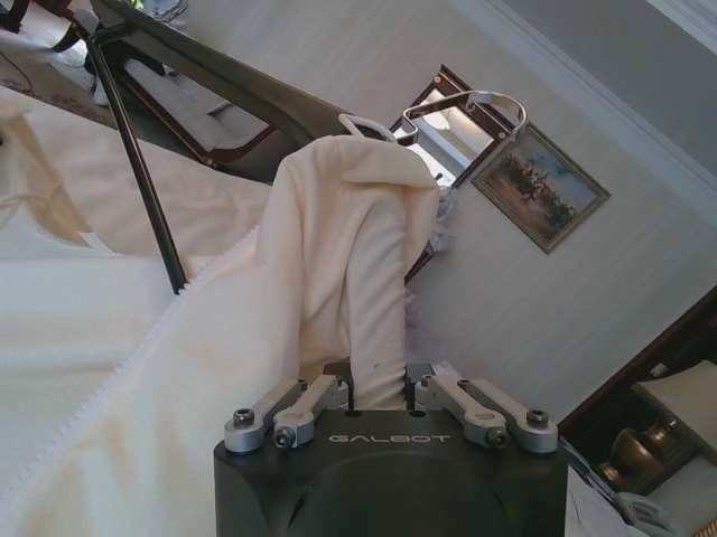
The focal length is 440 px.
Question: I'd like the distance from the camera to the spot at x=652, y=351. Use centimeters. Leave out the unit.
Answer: 304.4

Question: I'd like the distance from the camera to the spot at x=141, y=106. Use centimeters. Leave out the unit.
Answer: 345.6

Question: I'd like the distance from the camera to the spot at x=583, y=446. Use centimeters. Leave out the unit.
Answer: 309.9

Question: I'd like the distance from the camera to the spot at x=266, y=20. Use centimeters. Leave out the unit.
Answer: 361.9

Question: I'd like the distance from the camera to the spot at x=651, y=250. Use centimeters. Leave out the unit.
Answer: 311.9

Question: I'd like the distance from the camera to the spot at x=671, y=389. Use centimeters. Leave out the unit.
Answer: 195.5

